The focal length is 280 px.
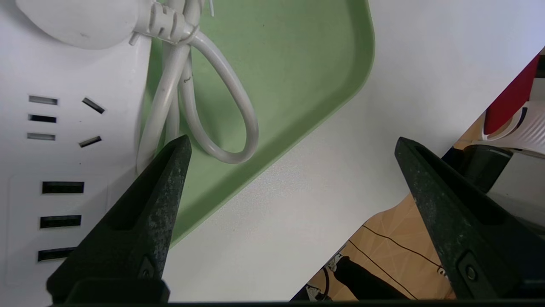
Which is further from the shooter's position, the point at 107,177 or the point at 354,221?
the point at 354,221

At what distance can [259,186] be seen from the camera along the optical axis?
0.641ft

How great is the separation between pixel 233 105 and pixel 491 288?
0.140 m

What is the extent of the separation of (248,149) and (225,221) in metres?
0.065

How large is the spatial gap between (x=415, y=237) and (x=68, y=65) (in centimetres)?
231.4

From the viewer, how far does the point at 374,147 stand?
256 mm

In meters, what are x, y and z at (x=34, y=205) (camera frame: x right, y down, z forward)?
(-0.087, 0.019, 0.100)

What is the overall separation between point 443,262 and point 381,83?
181 mm

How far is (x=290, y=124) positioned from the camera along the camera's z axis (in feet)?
0.633

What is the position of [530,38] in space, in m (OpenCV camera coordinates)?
(0.364, -0.164, 0.383)

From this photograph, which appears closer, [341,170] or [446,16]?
[341,170]

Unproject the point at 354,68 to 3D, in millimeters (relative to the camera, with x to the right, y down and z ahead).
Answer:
(64, -67, 211)

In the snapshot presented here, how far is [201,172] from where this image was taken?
0.165 metres

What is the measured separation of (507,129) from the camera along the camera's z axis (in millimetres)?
1264

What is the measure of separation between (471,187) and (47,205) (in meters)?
0.149

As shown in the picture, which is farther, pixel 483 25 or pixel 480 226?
pixel 483 25

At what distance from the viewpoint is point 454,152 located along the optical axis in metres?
0.355

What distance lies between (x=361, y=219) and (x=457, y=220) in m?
0.206

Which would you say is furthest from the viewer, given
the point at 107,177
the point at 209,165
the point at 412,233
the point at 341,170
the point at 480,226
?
the point at 412,233

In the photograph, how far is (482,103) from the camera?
1.176 ft

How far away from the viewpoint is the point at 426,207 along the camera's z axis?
0.319ft

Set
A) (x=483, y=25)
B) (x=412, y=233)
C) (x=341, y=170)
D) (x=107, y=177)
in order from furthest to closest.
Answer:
(x=412, y=233) > (x=483, y=25) > (x=341, y=170) > (x=107, y=177)

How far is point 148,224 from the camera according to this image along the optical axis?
7.8cm
